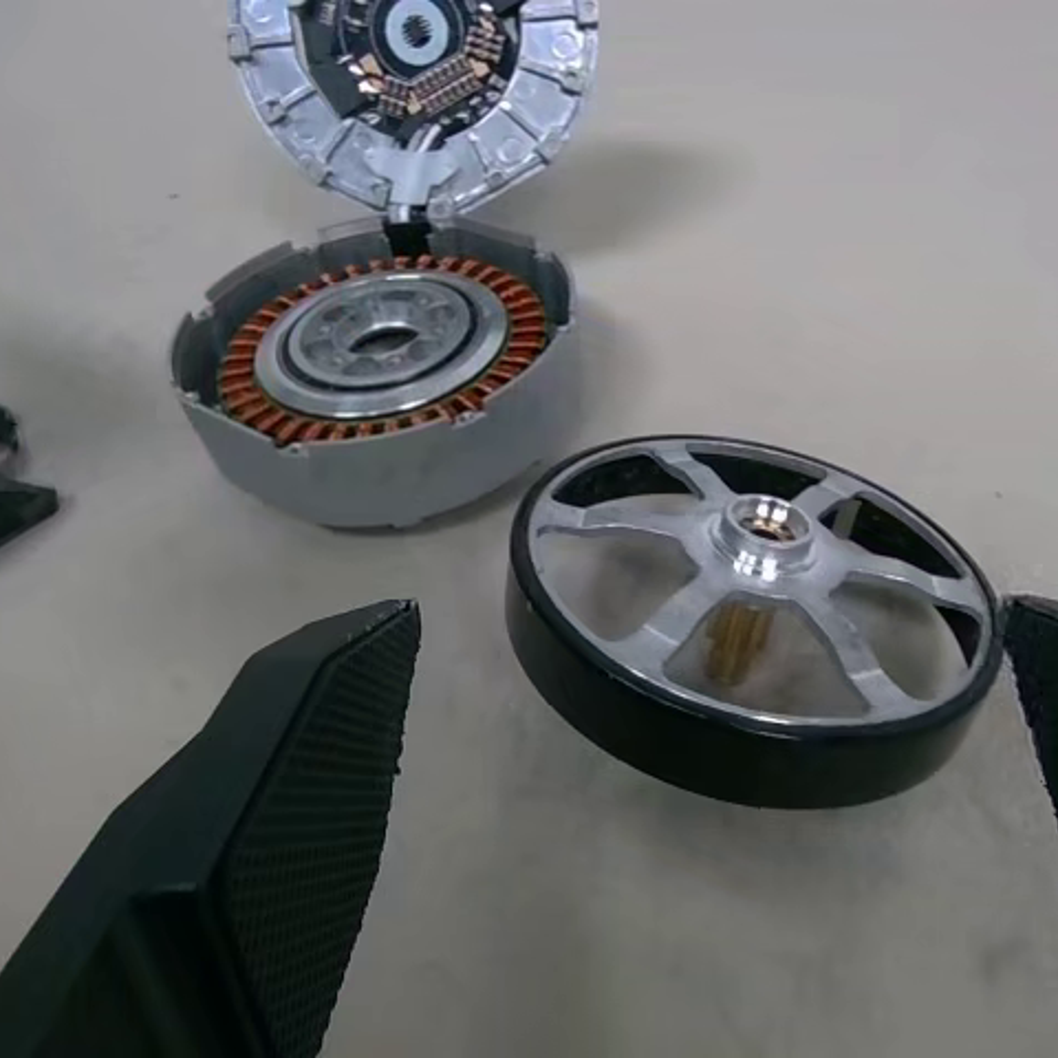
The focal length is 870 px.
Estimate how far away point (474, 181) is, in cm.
23.1
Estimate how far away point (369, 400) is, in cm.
18.7
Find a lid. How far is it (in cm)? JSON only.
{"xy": [415, 109], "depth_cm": 22.6}
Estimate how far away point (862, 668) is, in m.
0.13
